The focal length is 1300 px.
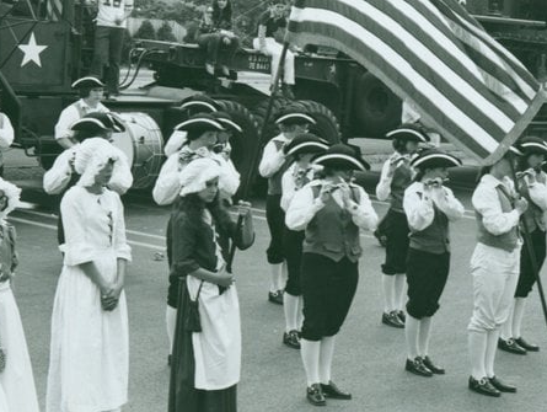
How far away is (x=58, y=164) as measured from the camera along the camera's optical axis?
381 inches

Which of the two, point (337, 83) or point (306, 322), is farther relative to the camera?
point (337, 83)

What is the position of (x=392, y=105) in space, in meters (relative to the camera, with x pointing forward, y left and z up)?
(20.58, -1.89, 1.60)

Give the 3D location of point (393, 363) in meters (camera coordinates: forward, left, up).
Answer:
(9.84, -0.91, -1.19)

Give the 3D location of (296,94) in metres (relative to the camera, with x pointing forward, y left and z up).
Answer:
(19.81, -0.36, 1.70)

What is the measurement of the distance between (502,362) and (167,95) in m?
9.57

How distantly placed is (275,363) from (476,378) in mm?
1562

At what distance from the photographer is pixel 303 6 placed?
27.0 feet

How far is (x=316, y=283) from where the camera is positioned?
859cm

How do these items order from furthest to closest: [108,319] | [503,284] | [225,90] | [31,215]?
[225,90] → [31,215] → [503,284] → [108,319]

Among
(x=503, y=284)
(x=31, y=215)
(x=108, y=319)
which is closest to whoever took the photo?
(x=108, y=319)

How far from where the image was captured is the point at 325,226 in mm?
8618

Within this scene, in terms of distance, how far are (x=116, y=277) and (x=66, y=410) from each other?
805 millimetres

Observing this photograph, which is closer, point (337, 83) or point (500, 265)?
point (500, 265)

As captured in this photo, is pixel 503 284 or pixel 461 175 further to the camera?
pixel 461 175

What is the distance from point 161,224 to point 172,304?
6.85 m

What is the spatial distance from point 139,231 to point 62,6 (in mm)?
3426

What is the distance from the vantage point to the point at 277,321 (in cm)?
1114

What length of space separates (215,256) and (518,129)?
7.19 feet

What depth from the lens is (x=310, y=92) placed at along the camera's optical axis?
2009 centimetres

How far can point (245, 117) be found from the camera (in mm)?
17468

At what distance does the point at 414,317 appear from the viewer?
31.1ft

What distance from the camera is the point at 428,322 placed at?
956cm
